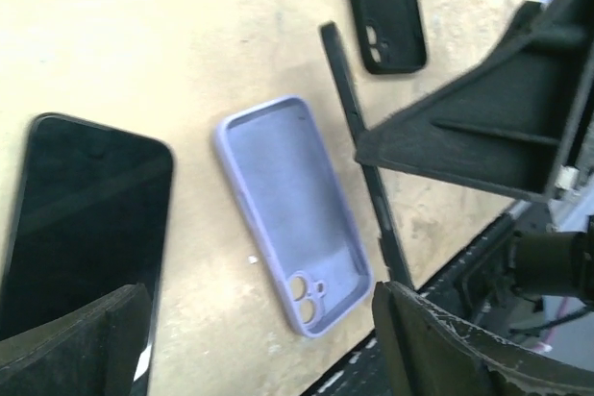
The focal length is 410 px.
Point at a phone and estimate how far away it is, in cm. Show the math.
Location: (92, 203)
Edges: (6, 255), (159, 281)
Size in the image = √((159 - 6)² + (281 - 255)²) = 155 px
Actual size ≈ 6.9 cm
Distance = focal length × actual size / size in the image = 410 × 6.9 / 155 = 18.3 cm
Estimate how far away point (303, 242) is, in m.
0.279
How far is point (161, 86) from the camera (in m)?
0.229
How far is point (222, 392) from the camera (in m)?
0.240
